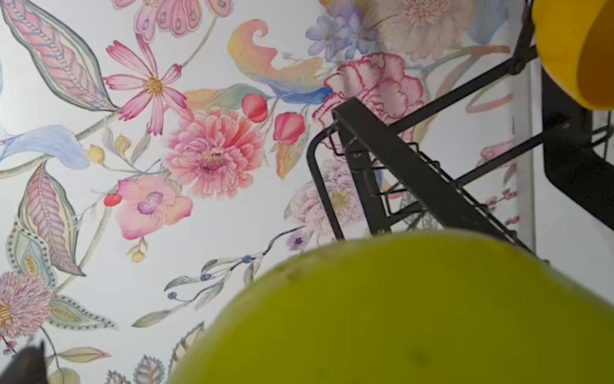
the surface at (375,373) camera range	7.6 cm
estimated depth of the surface at (553,167)	55.0 cm
the surface at (211,77) depth from viewpoint	47.9 cm
Euclidean distance the surface at (1,289) to the surface at (323,210)	39.7 cm
depth reading for the surface at (545,103)	48.7 cm
depth order the surface at (1,289) vs the surface at (323,210) - farther	the surface at (323,210)
the surface at (202,322) camera range	68.7 cm
range the surface at (211,77) to the surface at (375,373)	43.6 cm
